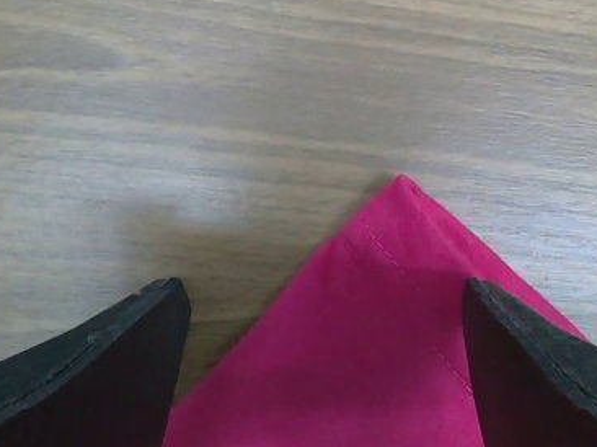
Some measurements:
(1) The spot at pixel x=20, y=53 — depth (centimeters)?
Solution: Roughly 15.1 cm.
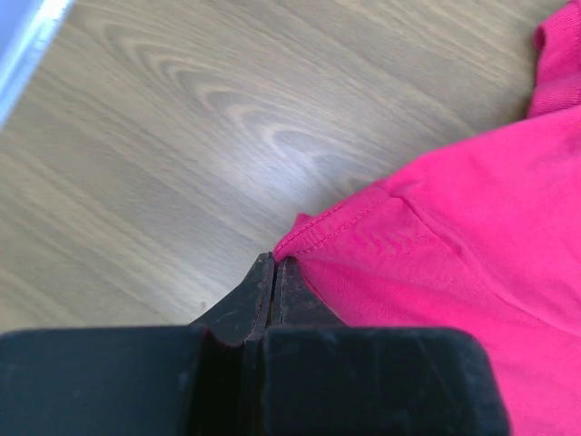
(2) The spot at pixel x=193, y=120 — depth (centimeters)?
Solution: Roughly 20.1 cm.
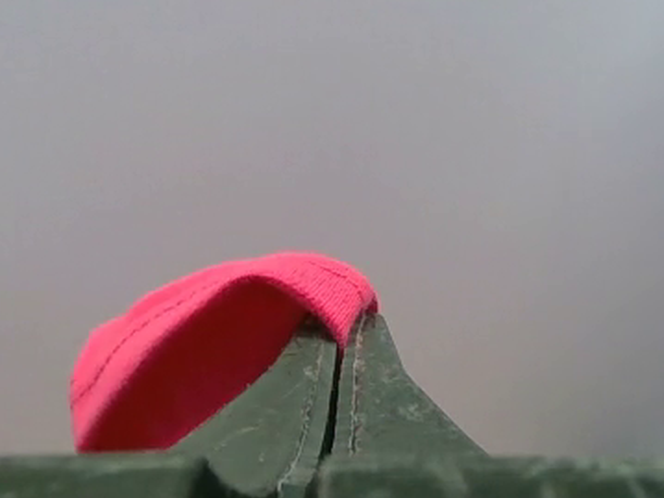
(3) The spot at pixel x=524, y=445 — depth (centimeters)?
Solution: Roughly 96.1 cm.
